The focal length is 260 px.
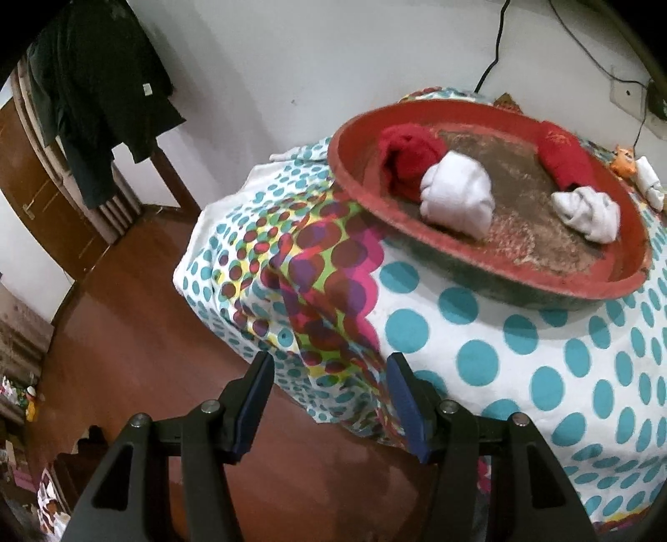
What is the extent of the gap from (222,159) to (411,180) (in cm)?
93.0

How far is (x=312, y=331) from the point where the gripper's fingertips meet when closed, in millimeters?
74

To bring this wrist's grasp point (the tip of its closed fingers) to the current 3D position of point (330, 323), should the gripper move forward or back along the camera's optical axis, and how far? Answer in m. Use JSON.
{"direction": "forward", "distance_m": 0.045}

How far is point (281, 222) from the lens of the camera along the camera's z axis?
0.36 meters

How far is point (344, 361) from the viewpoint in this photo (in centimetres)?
22.9

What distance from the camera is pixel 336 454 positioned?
1.953 feet

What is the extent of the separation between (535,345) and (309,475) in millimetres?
698

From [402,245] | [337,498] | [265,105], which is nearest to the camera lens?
[402,245]

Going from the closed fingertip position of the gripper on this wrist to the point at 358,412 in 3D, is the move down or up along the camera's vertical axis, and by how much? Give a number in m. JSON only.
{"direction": "down", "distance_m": 0.134}

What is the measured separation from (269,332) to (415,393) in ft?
0.84

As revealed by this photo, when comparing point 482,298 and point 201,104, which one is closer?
point 482,298

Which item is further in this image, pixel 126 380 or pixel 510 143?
pixel 126 380

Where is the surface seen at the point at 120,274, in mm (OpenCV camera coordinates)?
(-1501, -93, 1396)

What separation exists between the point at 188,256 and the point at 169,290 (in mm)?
893

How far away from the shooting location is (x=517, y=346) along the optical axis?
0.11 metres

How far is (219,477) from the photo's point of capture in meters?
0.05

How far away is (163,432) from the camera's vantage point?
0.203ft

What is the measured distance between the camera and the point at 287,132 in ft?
2.06

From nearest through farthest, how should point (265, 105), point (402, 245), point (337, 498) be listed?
point (402, 245)
point (337, 498)
point (265, 105)

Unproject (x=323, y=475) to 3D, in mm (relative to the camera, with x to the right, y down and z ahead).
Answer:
(-15, 515, 564)

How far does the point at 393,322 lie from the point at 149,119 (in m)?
0.78

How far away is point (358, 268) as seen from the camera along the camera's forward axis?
0.16 metres

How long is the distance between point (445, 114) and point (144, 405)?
4.257ft

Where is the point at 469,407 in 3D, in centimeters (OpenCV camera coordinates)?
(6.9, 5.9, 10.3)

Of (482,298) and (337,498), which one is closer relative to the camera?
(482,298)

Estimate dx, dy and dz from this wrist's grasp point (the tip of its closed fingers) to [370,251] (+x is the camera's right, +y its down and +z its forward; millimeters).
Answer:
(27, -58, 34)

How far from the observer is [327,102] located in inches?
19.63
